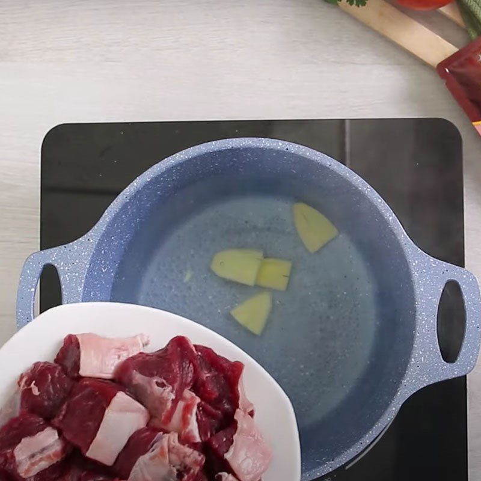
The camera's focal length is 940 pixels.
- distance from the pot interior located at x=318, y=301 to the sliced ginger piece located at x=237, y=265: 6.7cm
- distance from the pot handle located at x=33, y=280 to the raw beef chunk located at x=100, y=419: 11.7cm
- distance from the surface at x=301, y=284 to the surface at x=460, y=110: 17.3cm
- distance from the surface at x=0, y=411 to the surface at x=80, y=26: 29.6cm
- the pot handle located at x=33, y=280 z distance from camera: 63.0cm
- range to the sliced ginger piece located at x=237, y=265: 71.1cm
